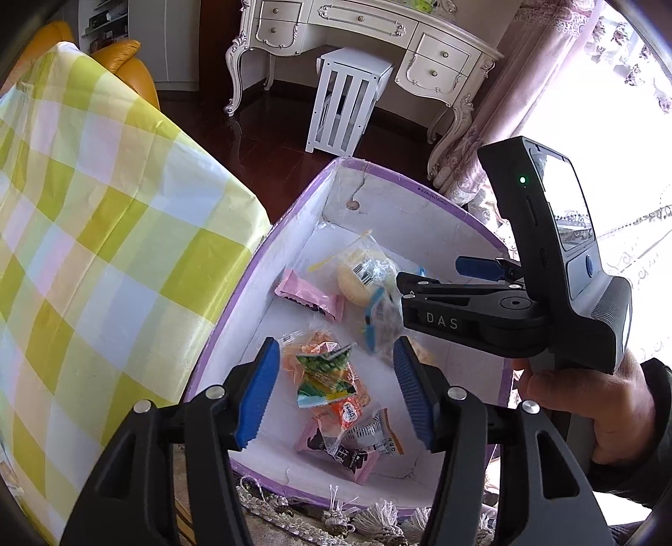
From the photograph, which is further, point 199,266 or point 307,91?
point 307,91

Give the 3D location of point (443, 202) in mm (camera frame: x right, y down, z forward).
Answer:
(127, -92, 281)

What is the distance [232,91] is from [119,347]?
60.93 inches

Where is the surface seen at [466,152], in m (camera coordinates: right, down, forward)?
(0.563, -0.554, 0.928)

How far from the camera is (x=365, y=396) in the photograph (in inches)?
9.17

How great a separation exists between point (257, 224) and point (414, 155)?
4.694 ft

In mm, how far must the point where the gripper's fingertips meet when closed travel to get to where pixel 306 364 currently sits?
111

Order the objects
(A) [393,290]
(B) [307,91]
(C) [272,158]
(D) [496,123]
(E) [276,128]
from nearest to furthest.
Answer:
(A) [393,290], (D) [496,123], (C) [272,158], (E) [276,128], (B) [307,91]

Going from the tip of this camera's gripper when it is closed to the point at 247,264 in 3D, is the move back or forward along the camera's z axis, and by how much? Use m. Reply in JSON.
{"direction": "forward", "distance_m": 0.045}

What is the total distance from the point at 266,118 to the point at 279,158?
16.06 inches

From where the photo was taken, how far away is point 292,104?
134.9cm

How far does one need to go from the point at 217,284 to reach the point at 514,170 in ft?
0.58

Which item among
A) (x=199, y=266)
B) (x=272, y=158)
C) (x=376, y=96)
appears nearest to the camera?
(x=199, y=266)

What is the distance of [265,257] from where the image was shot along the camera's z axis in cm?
20.9

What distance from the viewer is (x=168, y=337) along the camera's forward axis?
129mm

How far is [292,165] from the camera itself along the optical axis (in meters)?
1.07

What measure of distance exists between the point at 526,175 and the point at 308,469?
26.8cm

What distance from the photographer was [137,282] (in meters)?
0.14

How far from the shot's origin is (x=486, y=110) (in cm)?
75.2

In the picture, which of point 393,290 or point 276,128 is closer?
point 393,290

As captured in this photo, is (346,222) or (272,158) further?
(272,158)

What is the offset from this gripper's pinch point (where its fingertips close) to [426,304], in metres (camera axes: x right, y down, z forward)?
(0.049, -0.021, 0.004)

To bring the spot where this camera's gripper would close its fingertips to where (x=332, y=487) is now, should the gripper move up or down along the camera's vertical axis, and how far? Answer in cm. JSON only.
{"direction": "down", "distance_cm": 13.5}

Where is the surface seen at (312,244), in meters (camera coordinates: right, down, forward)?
(-0.033, -0.046, 0.343)

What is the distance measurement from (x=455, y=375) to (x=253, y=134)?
1.35 meters

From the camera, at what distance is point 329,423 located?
21.3 centimetres

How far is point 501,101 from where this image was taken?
0.66 meters
